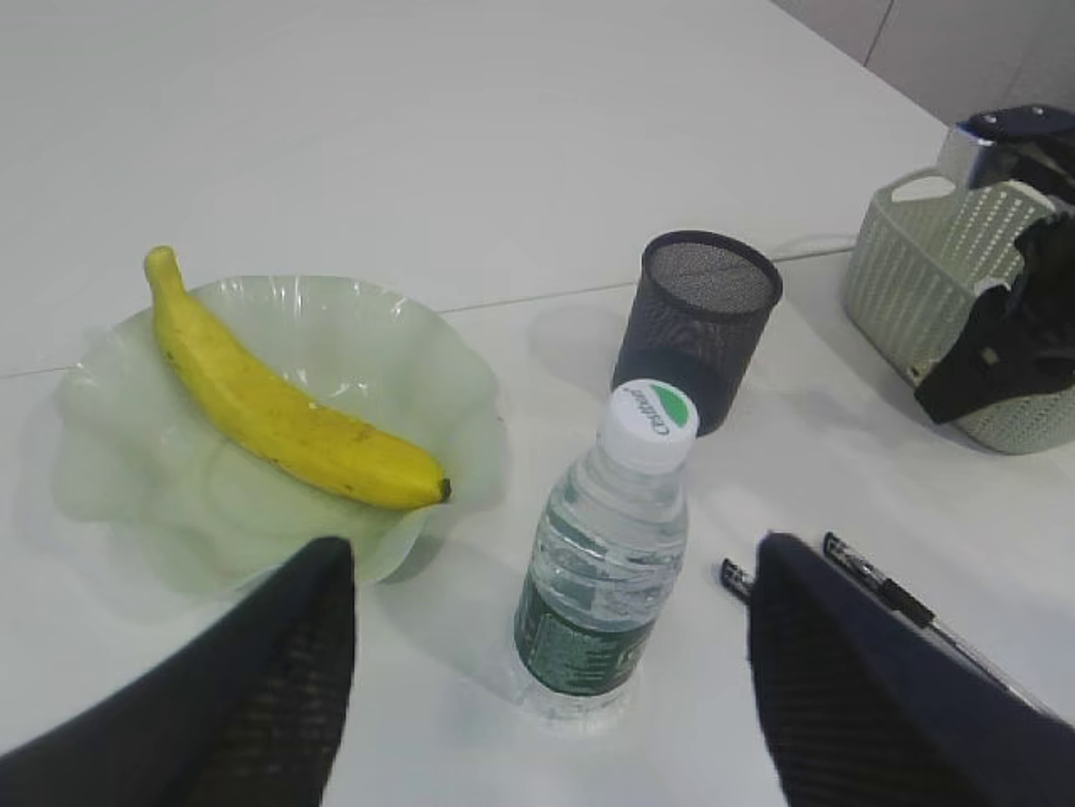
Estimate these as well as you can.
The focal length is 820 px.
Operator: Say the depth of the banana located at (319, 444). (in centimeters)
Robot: The depth is 43cm.
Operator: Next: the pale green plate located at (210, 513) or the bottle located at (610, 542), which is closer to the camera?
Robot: The bottle is closest.
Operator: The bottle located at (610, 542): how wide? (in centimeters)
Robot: Roughly 6cm.
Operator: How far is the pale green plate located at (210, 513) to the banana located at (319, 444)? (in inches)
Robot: roughly 3in
